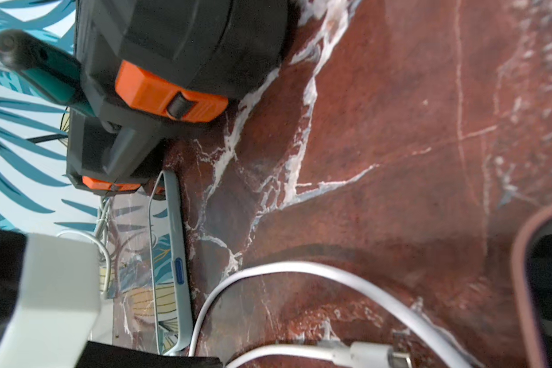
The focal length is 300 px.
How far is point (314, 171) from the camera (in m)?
0.133
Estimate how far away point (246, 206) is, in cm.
17.9
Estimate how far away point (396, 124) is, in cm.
10.2
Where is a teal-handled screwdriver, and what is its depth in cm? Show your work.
Location: (48, 67)
Edges: (37, 91), (58, 49)
Apparent span = sqrt((58 - 37)^2 + (91 - 49)^2) = 47 px
True span ≈ 2.6 cm
Distance from the camera = focal length * true span / apparent span = 300 * 2.6 / 47 = 16.6 cm
